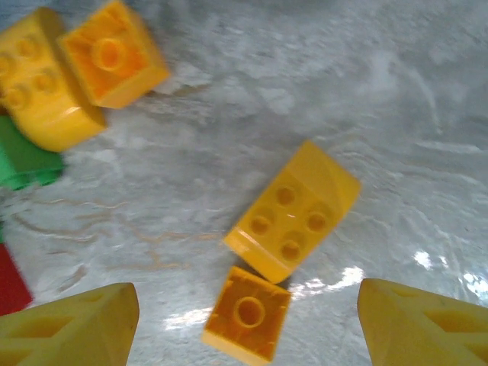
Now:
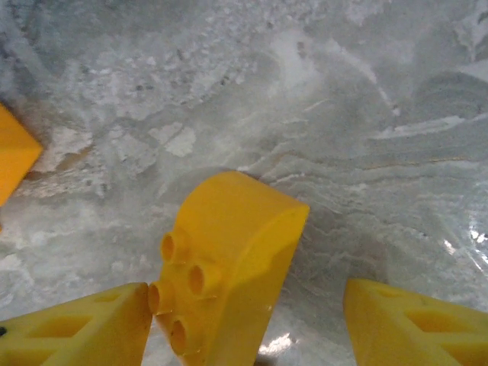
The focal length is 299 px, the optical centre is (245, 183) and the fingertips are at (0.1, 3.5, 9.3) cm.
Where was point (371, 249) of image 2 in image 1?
[390, 218]
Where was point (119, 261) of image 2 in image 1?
[201, 178]
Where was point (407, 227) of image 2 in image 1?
[419, 211]
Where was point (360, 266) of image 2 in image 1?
[379, 228]
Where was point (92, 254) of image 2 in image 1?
[180, 167]
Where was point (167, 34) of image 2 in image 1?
[297, 21]
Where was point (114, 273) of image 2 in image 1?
[194, 186]
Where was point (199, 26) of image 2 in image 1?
[324, 24]
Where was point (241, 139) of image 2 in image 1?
[326, 116]
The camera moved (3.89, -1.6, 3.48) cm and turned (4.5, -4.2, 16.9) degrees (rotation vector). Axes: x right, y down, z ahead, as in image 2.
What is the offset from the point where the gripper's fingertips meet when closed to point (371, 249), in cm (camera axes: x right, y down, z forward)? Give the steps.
Same point in image 1: (390, 218)
Lens distortion: small
Without the rotation = (390, 218) rotated by (-4.5, 4.2, -16.9) degrees = (427, 194)
Parallax in x = 427 - 371 = 56 px
Pixels from centre = 427 - 245 = 182 px
Depth = (focal length * move right - pixels from centre * move ahead) / parallax = (299 * 3.89 - 182 * 3.48) / 56 = (1163.11 - 633.36) / 56 = 529.75 / 56 = 9.5 cm
Right of the camera = (x - centre x) * depth / focal length = (371 - 245) * 9.5 / 299 = 4.0 cm
Down from the camera = (y - centre y) * depth / focal length = (249 - 183) * 9.5 / 299 = 2.1 cm
Offset = (right, down, depth) - fingertips = (4.0, 2.1, 9.5) - (0.1, 3.5, 9.3) = (3.9, -1.4, 0.2) cm
Would the fingertips close on that exact spot? maybe
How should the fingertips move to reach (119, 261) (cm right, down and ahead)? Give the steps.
Same point in image 1: (201, 178)
Lens distortion: small
Without the rotation = (201, 178) rotated by (-4.5, 4.2, -16.9) degrees = (227, 211)
Parallax in x = 227 - 119 = 108 px
Pixels from centre = 227 - 245 = -18 px
Depth = (focal length * move right - pixels from centre * move ahead) / parallax = (299 * 3.89 - (-18) * 3.48) / 108 = (1163.11 - (-62.64)) / 108 = 1225.75 / 108 = 11.3 cm
Right of the camera = (x - centre x) * depth / focal length = (119 - 245) * 11.3 / 299 = -4.8 cm
Down from the camera = (y - centre y) * depth / focal length = (261 - 183) * 11.3 / 299 = 2.9 cm
Offset = (right, down, depth) - fingertips = (-4.8, 2.9, 11.3) - (0.1, 3.5, 9.3) = (-4.9, -0.6, 2.0) cm
Would the fingertips close on that exact spot? no
